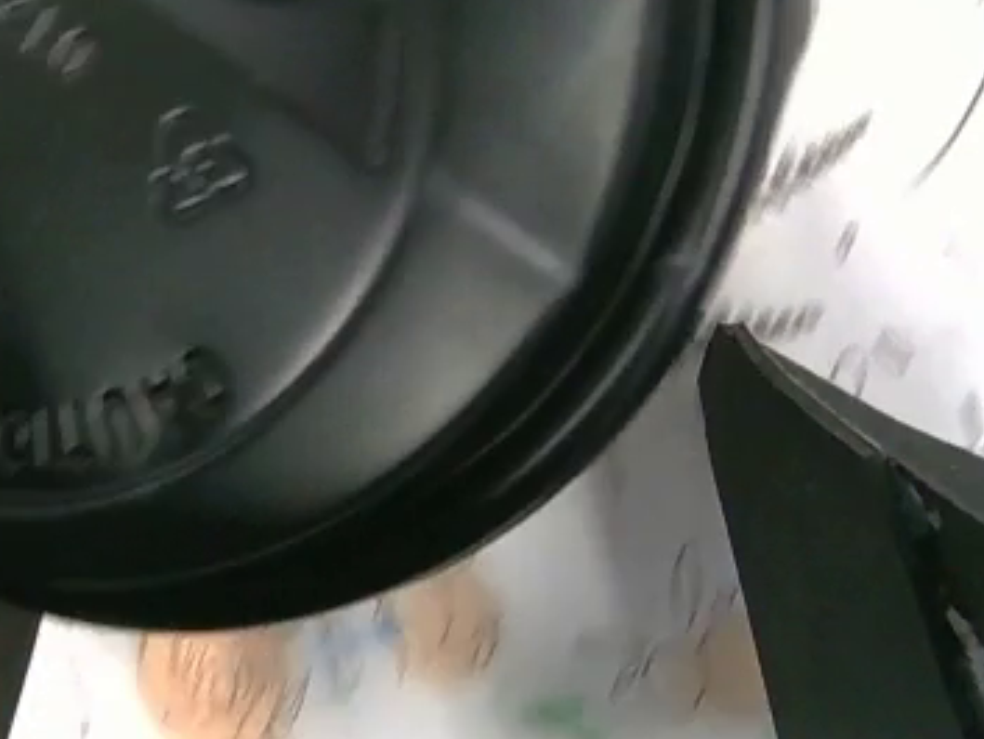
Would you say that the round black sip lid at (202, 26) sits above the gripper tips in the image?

Yes.

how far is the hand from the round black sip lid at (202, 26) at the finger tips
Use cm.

Distance is 8.8 cm.

